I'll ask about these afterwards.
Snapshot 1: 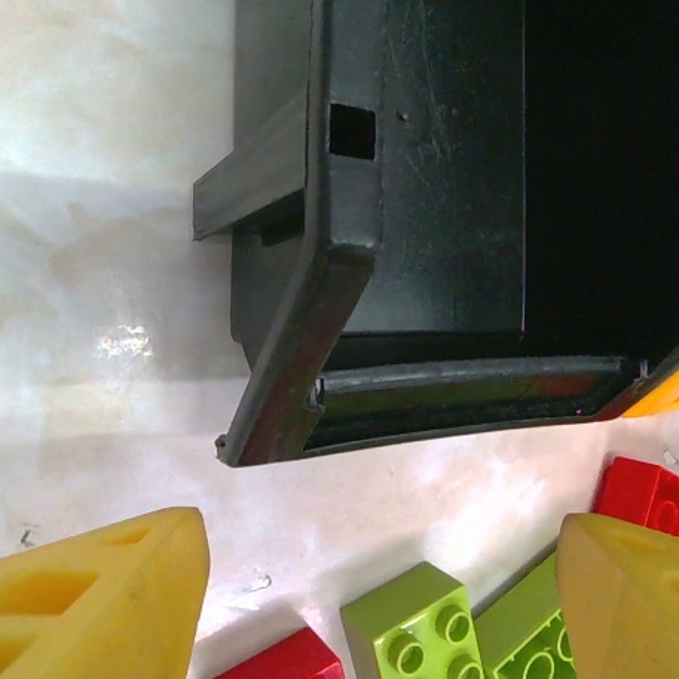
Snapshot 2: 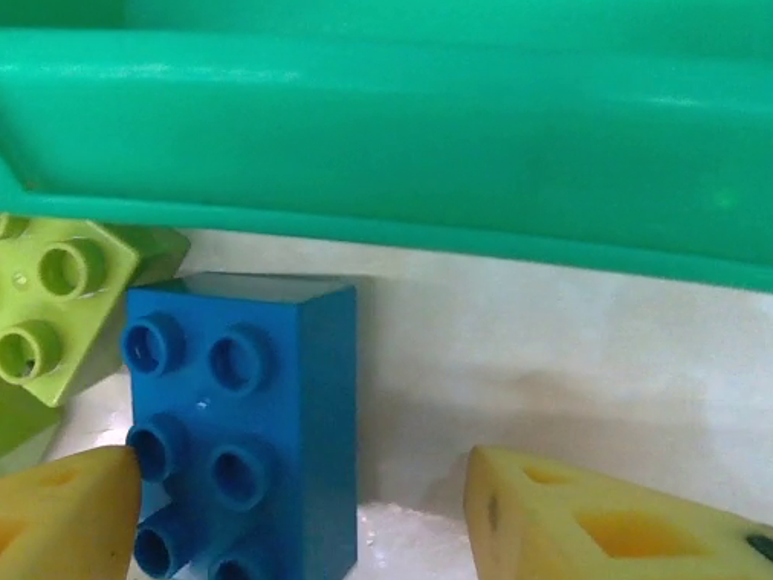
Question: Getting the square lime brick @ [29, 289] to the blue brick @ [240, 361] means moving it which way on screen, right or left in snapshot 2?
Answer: right

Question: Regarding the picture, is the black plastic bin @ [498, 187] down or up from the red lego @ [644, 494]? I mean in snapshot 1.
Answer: up

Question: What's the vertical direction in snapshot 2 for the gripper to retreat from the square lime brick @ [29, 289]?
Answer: down

